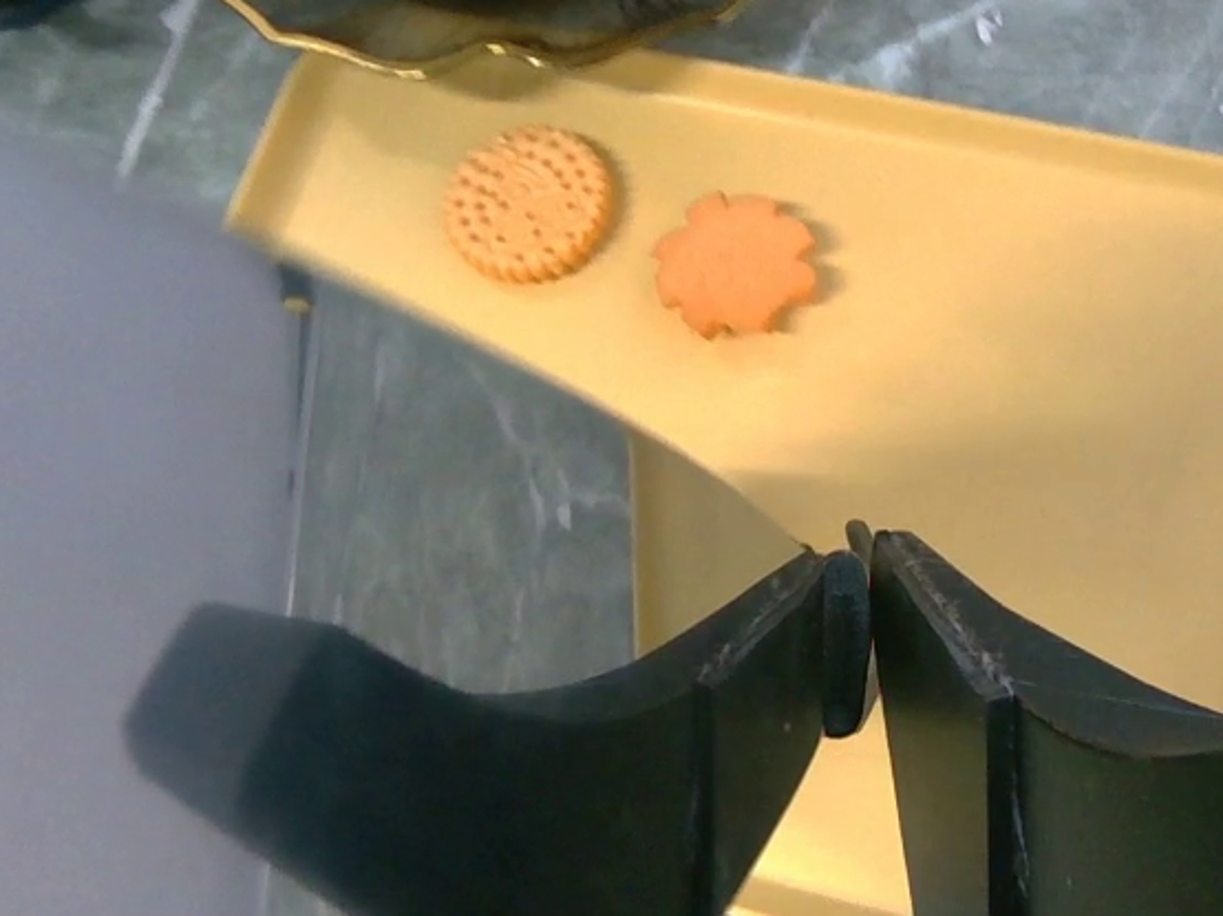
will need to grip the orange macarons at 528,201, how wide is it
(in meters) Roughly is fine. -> Roughly 0.05 m.
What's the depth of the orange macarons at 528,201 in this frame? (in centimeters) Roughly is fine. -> Roughly 27 cm.
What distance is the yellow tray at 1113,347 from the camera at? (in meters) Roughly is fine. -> Roughly 0.26 m.
